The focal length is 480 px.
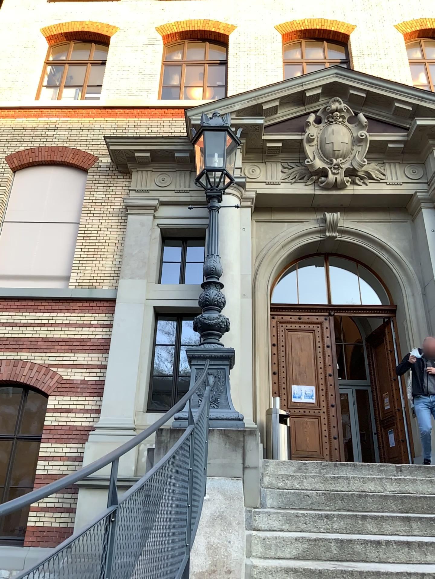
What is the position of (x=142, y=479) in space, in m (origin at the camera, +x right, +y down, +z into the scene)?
(-0.32, 0.85, 2.08)

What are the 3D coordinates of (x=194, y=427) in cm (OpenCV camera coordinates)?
(-13, 84, 282)

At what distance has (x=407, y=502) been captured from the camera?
3.79m

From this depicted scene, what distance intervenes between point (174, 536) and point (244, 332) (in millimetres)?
2659

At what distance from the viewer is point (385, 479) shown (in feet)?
13.8

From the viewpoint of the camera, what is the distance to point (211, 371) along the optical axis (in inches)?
175

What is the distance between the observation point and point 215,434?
4.02 metres

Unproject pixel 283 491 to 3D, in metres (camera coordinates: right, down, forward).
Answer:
(0.54, 1.69, 3.92)

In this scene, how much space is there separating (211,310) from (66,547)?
3311 millimetres

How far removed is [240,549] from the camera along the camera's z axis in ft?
9.89

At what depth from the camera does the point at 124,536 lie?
70.9 inches

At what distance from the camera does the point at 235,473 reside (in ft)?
12.8

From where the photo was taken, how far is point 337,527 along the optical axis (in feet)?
11.0

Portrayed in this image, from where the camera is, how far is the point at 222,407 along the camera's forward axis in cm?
439
